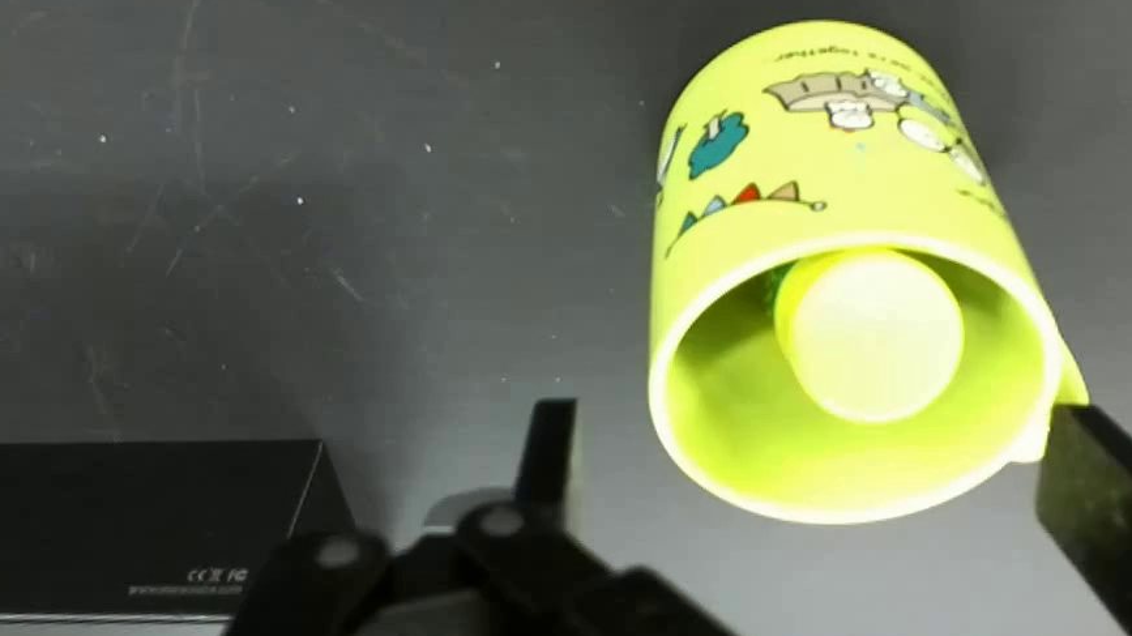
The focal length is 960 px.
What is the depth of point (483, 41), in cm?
26.0
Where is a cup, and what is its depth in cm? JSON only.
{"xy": [864, 367], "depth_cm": 17.4}
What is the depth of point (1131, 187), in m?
0.288
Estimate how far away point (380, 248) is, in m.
0.306
